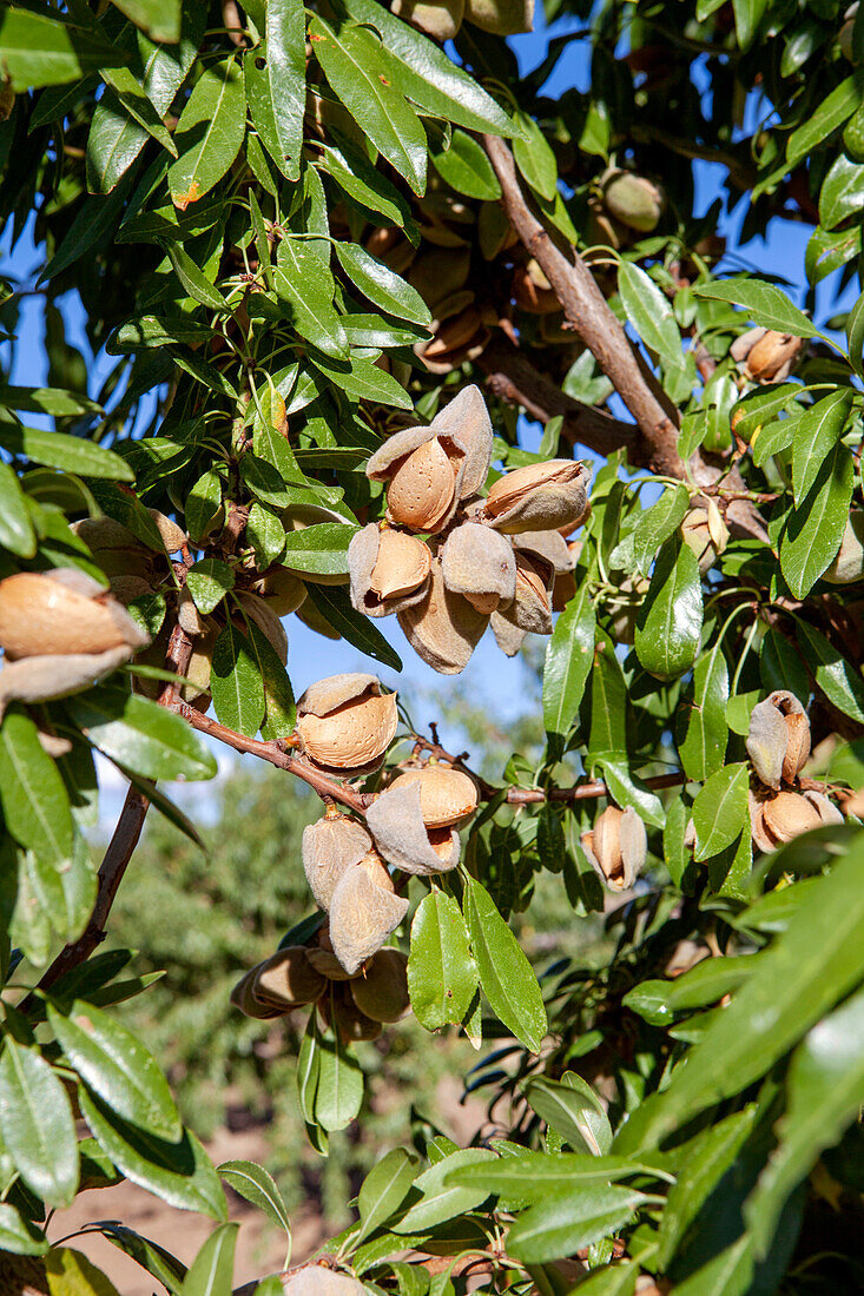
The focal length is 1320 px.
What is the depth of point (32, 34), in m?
0.31
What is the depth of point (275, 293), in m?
0.41
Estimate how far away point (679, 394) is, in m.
0.57
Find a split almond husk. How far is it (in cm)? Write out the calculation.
Position in the image: (362, 914)
Edges: (349, 974), (375, 858)
Apparent size = √((375 − 349)² + (974 − 858)²) = 119 px
Physical size ≈ 3.6 cm
Depth = focal length × physical size / apparent size = 1320 × 3.6 / 119 = 39.9 cm
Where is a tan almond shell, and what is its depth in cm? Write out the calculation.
Position in the image: (442, 626)
Edges: (433, 560), (454, 674)
Apparent size = √((454 − 433)² + (674 − 560)²) = 116 px
Physical size ≈ 3.4 cm
Depth = focal length × physical size / apparent size = 1320 × 3.4 / 116 = 38.7 cm
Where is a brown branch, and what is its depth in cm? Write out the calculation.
Position in the image: (117, 845)
Edges: (24, 1011), (190, 640)
Apparent size = √((190 − 24)² + (1011 − 640)²) = 406 px
Physical size ≈ 12.7 cm
Depth = focal length × physical size / apparent size = 1320 × 12.7 / 406 = 41.3 cm
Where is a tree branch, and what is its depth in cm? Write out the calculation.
Position in the image: (589, 319)
Edges: (482, 138), (683, 475)
Apparent size = √((683 − 482)² + (475 − 138)²) = 392 px
Physical size ≈ 15.8 cm
Depth = focal length × physical size / apparent size = 1320 × 15.8 / 392 = 53.2 cm
